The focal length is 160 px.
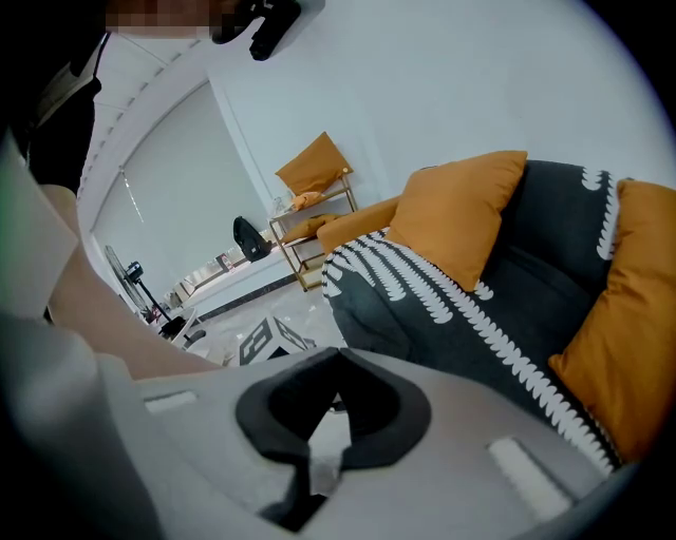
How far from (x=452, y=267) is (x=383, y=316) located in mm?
219

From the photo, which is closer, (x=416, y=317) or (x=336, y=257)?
(x=416, y=317)

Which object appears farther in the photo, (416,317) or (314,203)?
(314,203)

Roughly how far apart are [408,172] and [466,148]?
447 millimetres

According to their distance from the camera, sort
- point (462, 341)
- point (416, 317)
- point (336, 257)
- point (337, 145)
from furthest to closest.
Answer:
1. point (337, 145)
2. point (336, 257)
3. point (416, 317)
4. point (462, 341)

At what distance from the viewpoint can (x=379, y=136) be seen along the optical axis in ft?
2.958

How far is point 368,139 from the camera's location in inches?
40.23

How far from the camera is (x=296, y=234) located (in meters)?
1.098

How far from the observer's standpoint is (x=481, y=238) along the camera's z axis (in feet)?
0.972

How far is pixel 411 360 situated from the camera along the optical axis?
25.6 centimetres

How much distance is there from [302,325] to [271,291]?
692 mm

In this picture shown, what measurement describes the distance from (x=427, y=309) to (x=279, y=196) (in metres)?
1.246

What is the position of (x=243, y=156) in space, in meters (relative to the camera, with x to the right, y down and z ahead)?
(-0.821, -0.923, 1.030)

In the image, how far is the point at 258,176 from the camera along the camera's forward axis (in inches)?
44.25

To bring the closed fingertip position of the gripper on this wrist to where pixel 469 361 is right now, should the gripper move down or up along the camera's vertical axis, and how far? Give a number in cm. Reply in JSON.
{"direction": "down", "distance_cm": 11.3}

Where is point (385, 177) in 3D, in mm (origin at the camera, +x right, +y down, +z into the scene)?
(337, -698, 1112)

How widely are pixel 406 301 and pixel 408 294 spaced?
0.079 feet

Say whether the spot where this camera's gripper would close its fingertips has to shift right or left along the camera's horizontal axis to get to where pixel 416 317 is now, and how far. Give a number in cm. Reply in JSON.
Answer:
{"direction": "right", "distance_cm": 17.7}

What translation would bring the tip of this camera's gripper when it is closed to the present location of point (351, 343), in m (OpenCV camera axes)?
(0.029, 0.126, 0.239)

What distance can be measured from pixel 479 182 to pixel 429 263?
0.277 m

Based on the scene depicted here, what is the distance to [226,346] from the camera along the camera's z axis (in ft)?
3.528

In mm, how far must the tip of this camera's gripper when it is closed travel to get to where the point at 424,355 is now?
246

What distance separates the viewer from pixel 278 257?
1.406m

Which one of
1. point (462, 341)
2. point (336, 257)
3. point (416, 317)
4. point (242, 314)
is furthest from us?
point (242, 314)

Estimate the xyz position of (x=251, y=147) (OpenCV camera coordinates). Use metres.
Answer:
(-0.739, -0.986, 1.005)

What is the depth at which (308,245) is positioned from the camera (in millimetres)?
1403

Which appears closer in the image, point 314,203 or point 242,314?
point 314,203
